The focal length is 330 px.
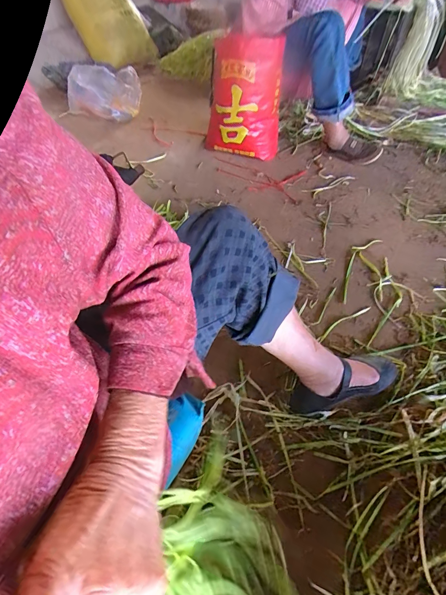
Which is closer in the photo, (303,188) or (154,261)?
(154,261)

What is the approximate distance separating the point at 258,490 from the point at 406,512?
0.237m

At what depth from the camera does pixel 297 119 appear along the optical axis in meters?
1.547

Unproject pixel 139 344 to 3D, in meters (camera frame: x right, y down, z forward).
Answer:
(-0.066, 0.038, 0.263)

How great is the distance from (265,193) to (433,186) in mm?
615

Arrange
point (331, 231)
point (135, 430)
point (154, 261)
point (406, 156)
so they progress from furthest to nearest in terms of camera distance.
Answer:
point (406, 156) → point (331, 231) → point (154, 261) → point (135, 430)

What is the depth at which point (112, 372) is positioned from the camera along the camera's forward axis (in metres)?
0.254

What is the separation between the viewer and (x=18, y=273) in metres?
0.176

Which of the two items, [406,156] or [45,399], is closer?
[45,399]

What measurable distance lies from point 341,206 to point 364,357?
0.645 metres

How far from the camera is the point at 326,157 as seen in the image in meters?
1.406

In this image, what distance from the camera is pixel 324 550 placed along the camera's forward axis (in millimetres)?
500

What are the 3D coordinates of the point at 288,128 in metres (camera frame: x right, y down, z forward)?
(0.290, -0.751, 1.479)

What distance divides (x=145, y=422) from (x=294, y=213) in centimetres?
98.1

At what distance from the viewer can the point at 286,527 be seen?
1.703 feet

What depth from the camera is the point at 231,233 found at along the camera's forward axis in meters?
0.422

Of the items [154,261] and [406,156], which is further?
[406,156]

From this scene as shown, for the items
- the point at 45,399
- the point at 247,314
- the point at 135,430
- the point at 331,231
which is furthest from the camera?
the point at 331,231

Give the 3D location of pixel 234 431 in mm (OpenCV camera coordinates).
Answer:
(22, 248, 615)

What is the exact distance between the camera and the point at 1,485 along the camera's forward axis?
0.584 ft

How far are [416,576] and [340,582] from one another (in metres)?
0.110

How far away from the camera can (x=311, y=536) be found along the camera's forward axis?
513 mm

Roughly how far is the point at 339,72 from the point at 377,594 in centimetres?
140.2
